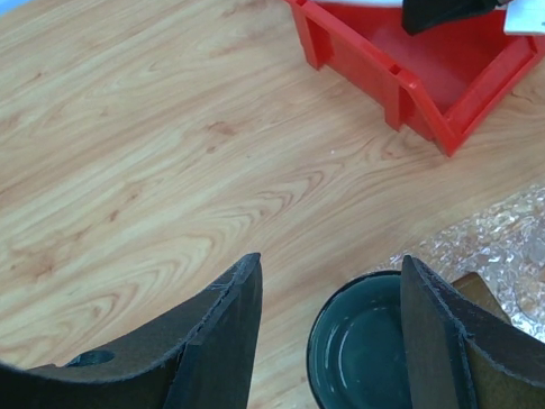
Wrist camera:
Q1. Locate the tray and estimate the distance from the camera (millimeters).
A1. (524, 248), 326 millimeters

Q2. What distance is pixel (360, 323) from the camera at (millimeters)?
A2. That's 329 millimeters.

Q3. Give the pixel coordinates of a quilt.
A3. No quilt in view, so I can't say.

